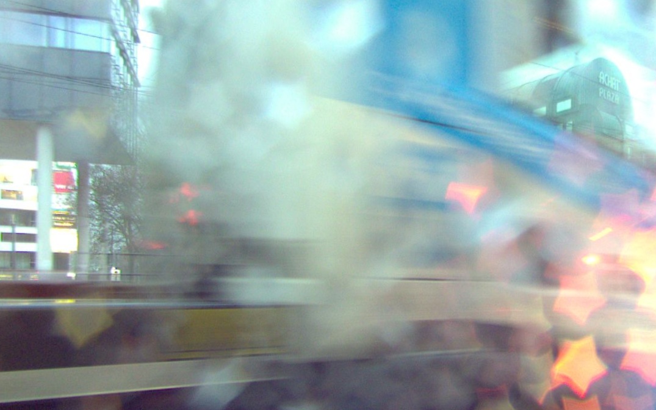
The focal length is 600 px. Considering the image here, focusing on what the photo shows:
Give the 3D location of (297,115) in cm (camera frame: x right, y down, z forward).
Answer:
(-7, -21, 148)

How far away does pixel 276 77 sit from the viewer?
1.46 meters

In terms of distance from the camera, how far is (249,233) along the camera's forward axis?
159cm

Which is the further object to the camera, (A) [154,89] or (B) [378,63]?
(A) [154,89]

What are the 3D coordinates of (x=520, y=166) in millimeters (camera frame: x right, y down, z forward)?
(562, -106, 1754)

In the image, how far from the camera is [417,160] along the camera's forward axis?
1600mm

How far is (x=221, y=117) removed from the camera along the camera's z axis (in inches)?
70.7

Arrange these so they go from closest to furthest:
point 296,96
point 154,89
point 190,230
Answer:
point 296,96, point 190,230, point 154,89

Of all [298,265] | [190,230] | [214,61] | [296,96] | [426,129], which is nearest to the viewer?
[296,96]

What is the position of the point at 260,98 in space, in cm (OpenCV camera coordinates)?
(-20, -30, 183)

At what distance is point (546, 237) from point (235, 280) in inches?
38.3

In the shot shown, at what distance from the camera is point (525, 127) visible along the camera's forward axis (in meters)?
1.79

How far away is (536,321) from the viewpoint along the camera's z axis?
177 centimetres

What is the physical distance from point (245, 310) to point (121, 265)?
39.5 inches

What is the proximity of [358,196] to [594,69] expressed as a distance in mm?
1082

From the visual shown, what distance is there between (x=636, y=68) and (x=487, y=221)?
884 mm

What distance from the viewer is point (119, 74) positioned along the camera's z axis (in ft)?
9.52

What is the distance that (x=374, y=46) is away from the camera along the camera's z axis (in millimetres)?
1471

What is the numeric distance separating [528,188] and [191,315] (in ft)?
3.73

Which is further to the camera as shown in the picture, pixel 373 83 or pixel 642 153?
pixel 642 153

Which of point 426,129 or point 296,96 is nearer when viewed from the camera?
point 296,96

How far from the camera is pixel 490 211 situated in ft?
5.45

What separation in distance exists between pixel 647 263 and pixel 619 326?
1.10 feet
